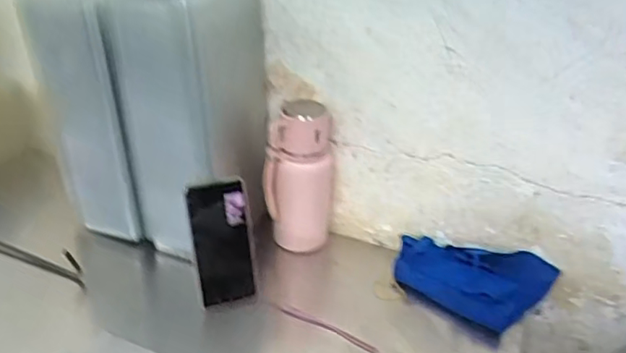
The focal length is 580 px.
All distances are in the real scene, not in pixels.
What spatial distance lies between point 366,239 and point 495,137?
0.252 m

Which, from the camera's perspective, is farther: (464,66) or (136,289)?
(136,289)

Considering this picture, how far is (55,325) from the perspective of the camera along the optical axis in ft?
2.370

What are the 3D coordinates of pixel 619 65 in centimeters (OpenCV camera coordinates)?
(31.7, -11.5, 59.7)

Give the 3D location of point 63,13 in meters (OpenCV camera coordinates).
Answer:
(-0.303, -0.198, 0.699)

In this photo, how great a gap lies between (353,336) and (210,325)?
175 mm

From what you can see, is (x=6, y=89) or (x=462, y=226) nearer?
(x=462, y=226)

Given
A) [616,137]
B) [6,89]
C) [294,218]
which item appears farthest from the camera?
[6,89]

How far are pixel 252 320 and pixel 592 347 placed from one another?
461 mm

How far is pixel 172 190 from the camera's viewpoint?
30.96 inches

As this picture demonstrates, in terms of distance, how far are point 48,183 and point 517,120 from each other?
81.2 centimetres

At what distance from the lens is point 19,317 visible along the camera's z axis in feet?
2.397

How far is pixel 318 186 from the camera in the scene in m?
0.752

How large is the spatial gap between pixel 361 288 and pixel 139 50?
0.415 meters

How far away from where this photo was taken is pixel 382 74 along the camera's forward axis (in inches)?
28.05

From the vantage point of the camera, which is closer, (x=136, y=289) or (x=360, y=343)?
(x=360, y=343)

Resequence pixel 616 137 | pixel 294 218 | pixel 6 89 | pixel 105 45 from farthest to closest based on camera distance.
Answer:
pixel 6 89 → pixel 294 218 → pixel 105 45 → pixel 616 137

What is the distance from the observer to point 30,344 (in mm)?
705

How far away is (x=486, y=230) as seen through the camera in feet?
2.509

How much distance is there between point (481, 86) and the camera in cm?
65.7

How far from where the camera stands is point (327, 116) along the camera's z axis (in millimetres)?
732

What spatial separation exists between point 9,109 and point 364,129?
632 millimetres

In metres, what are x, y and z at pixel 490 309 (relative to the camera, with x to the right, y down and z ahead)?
(0.219, 0.165, 0.713)
